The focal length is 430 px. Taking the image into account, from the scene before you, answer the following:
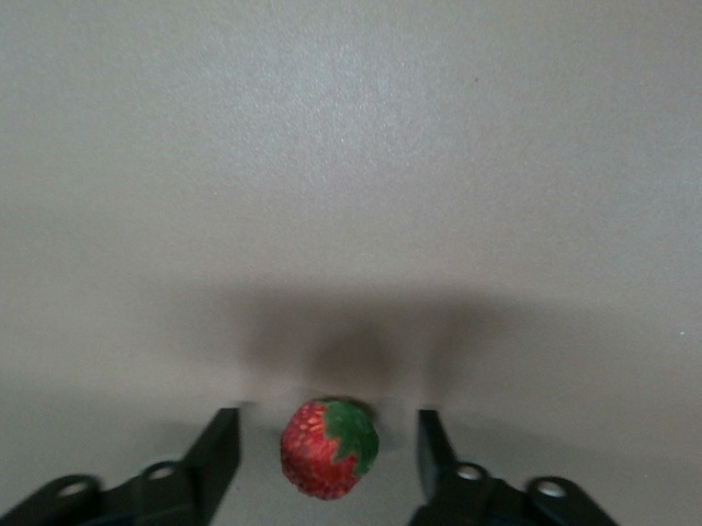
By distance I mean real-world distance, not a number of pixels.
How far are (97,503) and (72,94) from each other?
132 mm

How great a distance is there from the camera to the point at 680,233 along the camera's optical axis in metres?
0.148

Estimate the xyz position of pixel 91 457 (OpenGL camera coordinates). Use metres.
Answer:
(-0.103, -0.075, -0.165)

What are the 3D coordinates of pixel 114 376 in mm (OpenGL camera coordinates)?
(-91, -41, -161)

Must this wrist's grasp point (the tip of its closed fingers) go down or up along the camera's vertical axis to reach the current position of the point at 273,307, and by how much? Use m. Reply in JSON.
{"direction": "up", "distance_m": 0.048}

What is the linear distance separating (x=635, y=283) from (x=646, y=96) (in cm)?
6.4

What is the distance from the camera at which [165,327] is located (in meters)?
0.158

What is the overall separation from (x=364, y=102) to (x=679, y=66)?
0.346ft

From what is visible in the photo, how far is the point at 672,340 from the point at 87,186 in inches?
8.61

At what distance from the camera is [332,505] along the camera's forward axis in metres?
0.165

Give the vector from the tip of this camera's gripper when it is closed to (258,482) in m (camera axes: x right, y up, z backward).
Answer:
(-0.027, -0.022, 0.000)

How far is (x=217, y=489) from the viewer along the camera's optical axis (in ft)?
0.435

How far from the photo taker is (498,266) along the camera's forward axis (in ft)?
0.495

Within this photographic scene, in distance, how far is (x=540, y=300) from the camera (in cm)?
15.2

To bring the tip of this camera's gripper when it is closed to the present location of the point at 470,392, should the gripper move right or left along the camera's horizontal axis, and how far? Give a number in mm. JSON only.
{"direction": "right", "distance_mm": 53}

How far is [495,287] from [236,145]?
105 millimetres

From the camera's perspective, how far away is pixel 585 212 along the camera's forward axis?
148 mm

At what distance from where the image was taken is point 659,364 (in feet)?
0.504

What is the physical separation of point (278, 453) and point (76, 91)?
0.150 metres

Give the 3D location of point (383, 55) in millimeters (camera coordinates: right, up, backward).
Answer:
(10, 72, -143)

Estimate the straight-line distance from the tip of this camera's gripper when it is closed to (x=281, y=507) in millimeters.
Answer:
37

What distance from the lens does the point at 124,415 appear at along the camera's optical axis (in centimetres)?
16.3
